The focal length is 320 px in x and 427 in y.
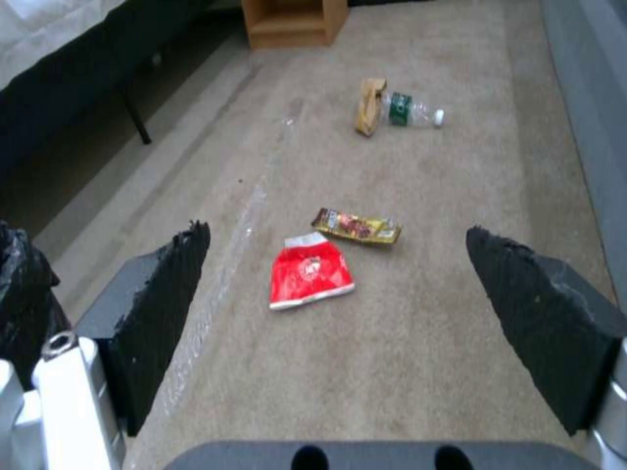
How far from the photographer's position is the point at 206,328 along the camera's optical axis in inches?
25.11

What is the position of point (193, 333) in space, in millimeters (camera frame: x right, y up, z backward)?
(-242, -144, -633)

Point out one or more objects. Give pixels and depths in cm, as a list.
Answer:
- tan paper wrapper (369, 106): 94.2 cm
- red snack bag (309, 271): 63.1 cm
- yellow-brown wrapper (356, 226): 71.2 cm
- green-labelled bottle (411, 111): 90.3 cm

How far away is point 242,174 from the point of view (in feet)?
3.042

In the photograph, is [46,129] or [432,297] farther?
[46,129]

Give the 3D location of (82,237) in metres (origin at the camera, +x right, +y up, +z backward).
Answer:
(-0.651, 0.000, -0.884)

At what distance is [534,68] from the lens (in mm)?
1006

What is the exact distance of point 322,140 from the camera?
96.7 cm

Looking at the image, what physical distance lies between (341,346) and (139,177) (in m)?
0.814

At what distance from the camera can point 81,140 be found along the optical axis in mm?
1246

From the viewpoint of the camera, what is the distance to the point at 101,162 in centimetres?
111.6

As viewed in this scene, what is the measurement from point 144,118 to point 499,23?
1.440 meters

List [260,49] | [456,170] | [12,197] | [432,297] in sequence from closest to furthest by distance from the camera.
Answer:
[432,297] → [456,170] → [12,197] → [260,49]

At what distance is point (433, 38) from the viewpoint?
126.1cm

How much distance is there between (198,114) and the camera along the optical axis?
3.968 feet

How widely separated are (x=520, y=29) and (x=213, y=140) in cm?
116.9

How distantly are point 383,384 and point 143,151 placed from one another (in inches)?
39.92

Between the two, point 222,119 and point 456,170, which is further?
point 222,119
